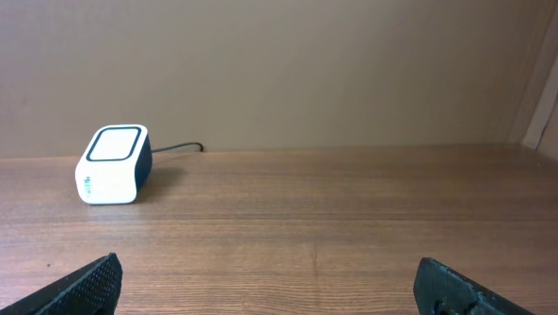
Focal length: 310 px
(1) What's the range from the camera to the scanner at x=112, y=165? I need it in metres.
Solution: 0.442 m
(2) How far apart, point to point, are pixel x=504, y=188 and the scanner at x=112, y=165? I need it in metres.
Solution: 0.607 m
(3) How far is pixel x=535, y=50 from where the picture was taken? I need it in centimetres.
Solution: 57.6 cm
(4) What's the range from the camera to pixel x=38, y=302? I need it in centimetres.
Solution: 6.2 cm
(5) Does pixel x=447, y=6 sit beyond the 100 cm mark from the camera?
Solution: nope
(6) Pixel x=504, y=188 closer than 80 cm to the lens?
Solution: yep
